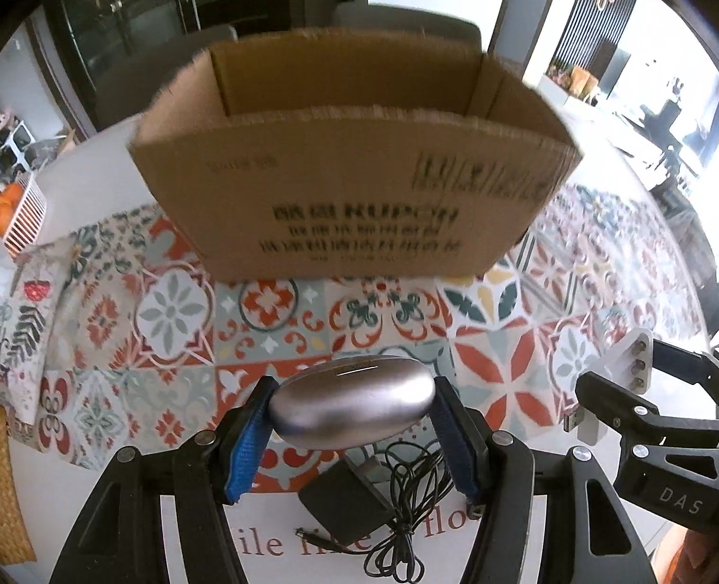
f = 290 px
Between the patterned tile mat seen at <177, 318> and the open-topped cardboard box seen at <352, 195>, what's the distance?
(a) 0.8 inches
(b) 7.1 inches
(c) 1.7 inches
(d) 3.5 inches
b
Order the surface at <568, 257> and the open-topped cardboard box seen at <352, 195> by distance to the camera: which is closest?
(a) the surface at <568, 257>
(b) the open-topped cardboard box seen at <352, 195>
b
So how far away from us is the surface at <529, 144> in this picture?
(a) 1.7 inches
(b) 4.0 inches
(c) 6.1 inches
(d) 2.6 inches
b
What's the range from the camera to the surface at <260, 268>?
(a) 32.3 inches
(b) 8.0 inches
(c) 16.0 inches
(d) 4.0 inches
b
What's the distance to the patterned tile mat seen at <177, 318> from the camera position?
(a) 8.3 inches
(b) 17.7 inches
a
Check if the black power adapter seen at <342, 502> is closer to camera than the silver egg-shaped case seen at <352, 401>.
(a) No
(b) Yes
a
